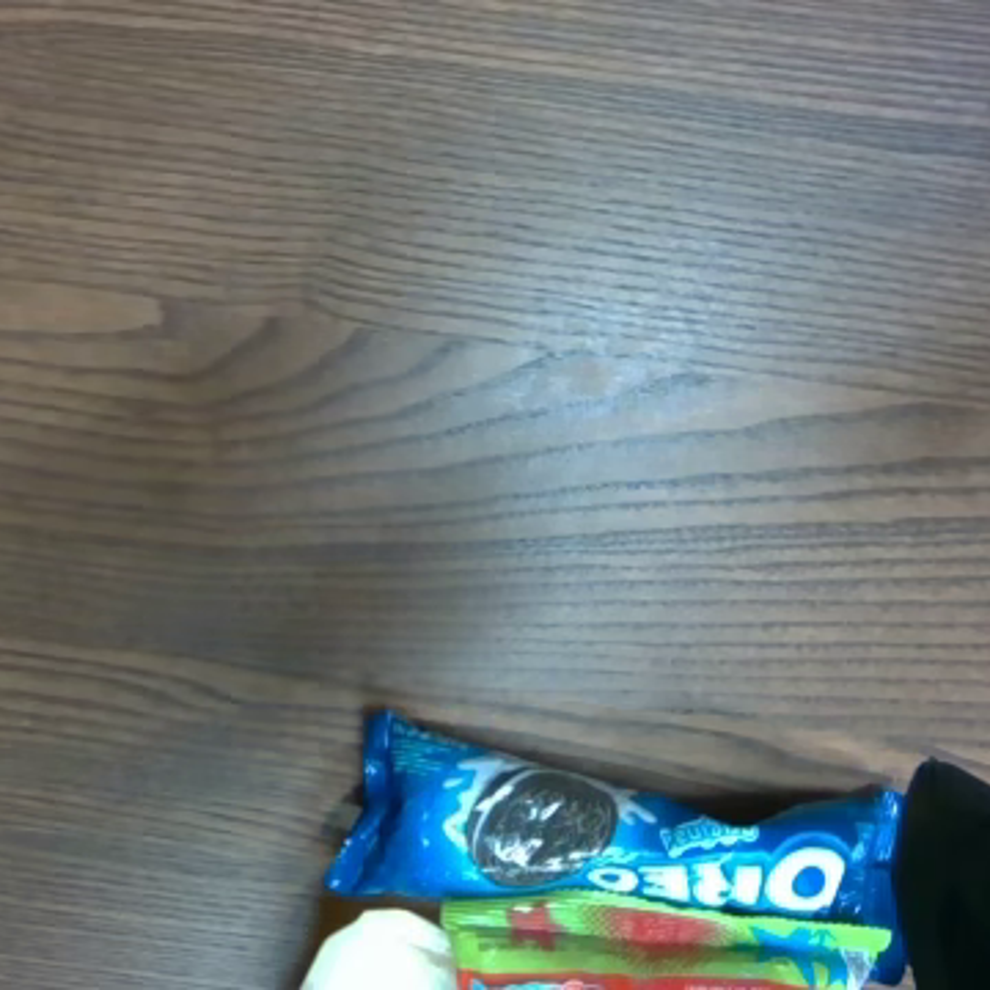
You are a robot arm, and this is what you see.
Right or left: which way to slide the gripper toward the snack pouch @ (x=482, y=826)?
right
Give the along-axis distance from the fingertip plane to the snack pouch @ (x=482, y=826). In centimetres, please.
13.5
